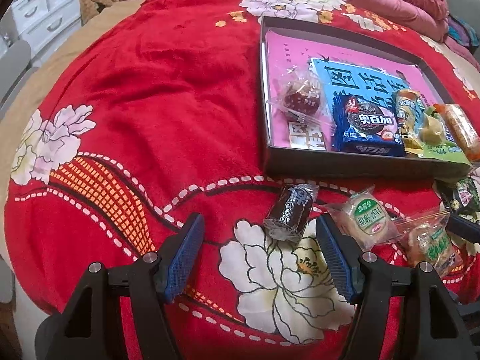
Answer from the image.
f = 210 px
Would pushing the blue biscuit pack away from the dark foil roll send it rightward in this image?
yes

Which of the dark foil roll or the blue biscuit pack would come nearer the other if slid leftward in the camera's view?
the blue biscuit pack

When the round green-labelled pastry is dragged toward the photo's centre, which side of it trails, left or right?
right

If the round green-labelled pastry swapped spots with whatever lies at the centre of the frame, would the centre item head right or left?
right

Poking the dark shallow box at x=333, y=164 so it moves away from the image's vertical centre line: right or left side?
left

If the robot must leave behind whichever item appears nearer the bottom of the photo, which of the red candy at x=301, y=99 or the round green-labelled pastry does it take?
the red candy

